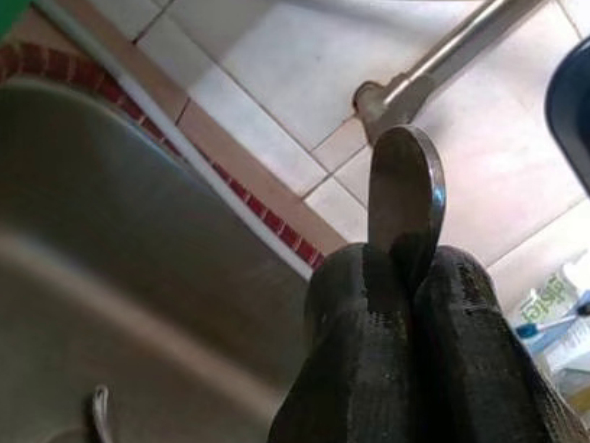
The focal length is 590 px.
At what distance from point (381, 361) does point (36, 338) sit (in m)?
0.41

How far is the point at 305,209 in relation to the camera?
540 mm

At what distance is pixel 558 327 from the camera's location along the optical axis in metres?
0.49

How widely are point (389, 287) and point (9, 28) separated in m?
0.29

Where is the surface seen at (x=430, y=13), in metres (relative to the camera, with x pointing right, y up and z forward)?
(0.105, 0.161, 0.449)

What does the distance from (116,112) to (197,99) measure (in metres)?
0.10

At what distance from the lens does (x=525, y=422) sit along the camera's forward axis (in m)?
0.06

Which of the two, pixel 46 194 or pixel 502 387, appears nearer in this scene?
pixel 502 387

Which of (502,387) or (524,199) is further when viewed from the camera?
(524,199)

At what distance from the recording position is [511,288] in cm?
59.5

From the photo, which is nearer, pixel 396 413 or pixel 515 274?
pixel 396 413

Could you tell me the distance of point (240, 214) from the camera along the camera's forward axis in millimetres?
450

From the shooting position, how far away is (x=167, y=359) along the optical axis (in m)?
0.50

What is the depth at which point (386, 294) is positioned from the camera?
3.03 inches

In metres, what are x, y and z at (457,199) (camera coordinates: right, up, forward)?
(0.154, 0.021, 0.541)

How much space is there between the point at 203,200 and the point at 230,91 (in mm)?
103

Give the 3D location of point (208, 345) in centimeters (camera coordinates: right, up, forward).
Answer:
(-7.4, -10.8, 51.5)

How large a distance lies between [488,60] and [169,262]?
12.02 inches

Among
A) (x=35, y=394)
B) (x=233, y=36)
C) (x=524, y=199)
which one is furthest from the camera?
(x=524, y=199)

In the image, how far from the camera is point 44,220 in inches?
16.82

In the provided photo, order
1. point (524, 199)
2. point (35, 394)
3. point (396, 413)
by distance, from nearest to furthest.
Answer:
point (396, 413), point (35, 394), point (524, 199)

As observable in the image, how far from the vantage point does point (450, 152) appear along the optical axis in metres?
0.52

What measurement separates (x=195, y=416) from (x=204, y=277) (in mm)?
116
